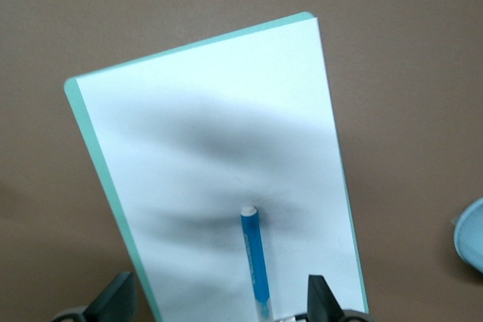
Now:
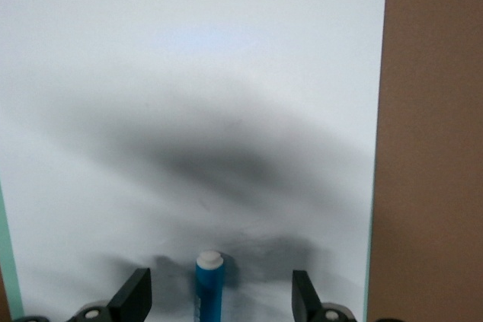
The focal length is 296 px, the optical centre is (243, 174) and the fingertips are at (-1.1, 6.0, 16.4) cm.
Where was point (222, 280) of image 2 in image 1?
[258, 223]
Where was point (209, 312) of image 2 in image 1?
[255, 244]
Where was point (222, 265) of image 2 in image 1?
[256, 213]
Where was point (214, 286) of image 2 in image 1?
[254, 228]
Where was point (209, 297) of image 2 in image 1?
[253, 234]
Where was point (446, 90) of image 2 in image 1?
[370, 78]
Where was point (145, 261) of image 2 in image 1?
[208, 215]
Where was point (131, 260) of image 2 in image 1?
[198, 214]
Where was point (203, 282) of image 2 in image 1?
[246, 226]
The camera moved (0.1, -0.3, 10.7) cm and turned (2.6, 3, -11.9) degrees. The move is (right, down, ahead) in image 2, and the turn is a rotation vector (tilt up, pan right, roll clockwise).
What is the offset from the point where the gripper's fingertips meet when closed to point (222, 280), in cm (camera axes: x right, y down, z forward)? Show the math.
In image 1: (258, 223)
Lens distortion: small
With the camera's turn undone = (258, 223) rotated by (-2.6, -3, 11.9) degrees = (231, 237)
Disparity in y = 237 − 280 = -43 px
Pixels from centre = 237 − 174 = 63 px
Depth = (focal length × move down − pixels from centre × move ahead) / disparity = (296 × (-0.3) − 63 × 10.7) / (-43) = (-88.8 − 674.1) / (-43) = -762.9 / (-43) = 17.7 cm
Right of the camera = (x − centre x) × depth / focal length = (222 − 243) × 17.7 / 296 = -1.3 cm
Down from the camera = (y − centre y) × depth / focal length = (280 − 174) × 17.7 / 296 = 6.3 cm
From the fingertips = (right, down, depth) − fingertips = (-1.3, 6.3, 17.7) − (-1.1, 6.0, 16.4) = (-0.2, 0.3, 1.3) cm
Between the fingers? maybe
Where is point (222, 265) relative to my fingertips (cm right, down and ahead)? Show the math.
In image 1: (256, 213)
Lens distortion: small
With the camera's turn undone = (256, 213) rotated by (-2.6, -3, 11.9) degrees = (231, 227)
Disparity in y = 227 − 265 = -38 px
Pixels from centre = 227 − 174 = 53 px
Depth = (focal length × move down − pixels from centre × move ahead) / disparity = (296 × (-0.3) − 53 × 10.7) / (-38) = (-88.8 − 567.1) / (-38) = -655.9 / (-38) = 17.3 cm
Right of the camera = (x − centre x) × depth / focal length = (222 − 243) × 17.3 / 296 = -1.2 cm
Down from the camera = (y − centre y) × depth / focal length = (265 − 174) × 17.3 / 296 = 5.3 cm
From the fingertips = (right, down, depth) − fingertips = (-1.2, 5.3, 17.3) − (-1.1, 6.0, 16.4) = (-0.1, -0.7, 0.9) cm
Between the fingers? maybe
